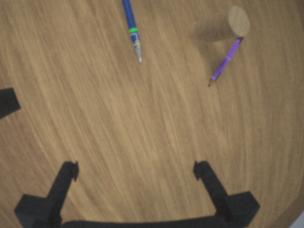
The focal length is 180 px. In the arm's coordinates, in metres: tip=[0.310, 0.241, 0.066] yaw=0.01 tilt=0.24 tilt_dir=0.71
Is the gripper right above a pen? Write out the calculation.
Pen: pixel (128, 12)
Spot straight below the gripper: (124, 141)
Offset right in the image ≈ 0.001 m
Offset up in the image ≈ 0.141 m
Image right, in the arm's axes = (cos(yaw), sin(yaw)) = (cos(0.01), sin(0.01)) = (1.000, 0.010)
Image up, in the arm's axes = (-sin(yaw), cos(yaw)) = (-0.010, 1.000)
Move = offset right × image right + offset up × image up = 0.001 × (1.000, 0.010) + 0.141 × (-0.010, 1.000) = (0.000, 0.141) m
New position = tip + move = (0.310, 0.241) + (0.000, 0.141) = (0.310, 0.382) m
Length of the move = √(0.000² + 0.141²) = 0.141 m
Lined up (within 0.02 m)? 0.141 ≥ 0.02, so no
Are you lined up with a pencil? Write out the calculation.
Pencil: pixel (225, 61)
Spot straight below the gripper: (124, 141)
Offset right in the image ≈ 0.129 m
Offset up in the image ≈ 0.099 m
Image right, in the arm's axes = (cos(yaw), sin(yaw)) = (cos(0.01), sin(0.01)) = (1.000, 0.010)
Image up, in the arm's axes = (-sin(yaw), cos(yaw)) = (-0.010, 1.000)
Move = offset right × image right + offset up × image up = 0.129 × (1.000, 0.010) + 0.099 × (-0.010, 1.000) = (0.128, 0.100) m
New position = tip + move = (0.310, 0.241) + (0.128, 0.100) = (0.438, 0.341) m
Length of the move = √(0.128² + 0.100²) = 0.162 m
Lined up (within 0.02 m)? 0.162 ≥ 0.02, so no
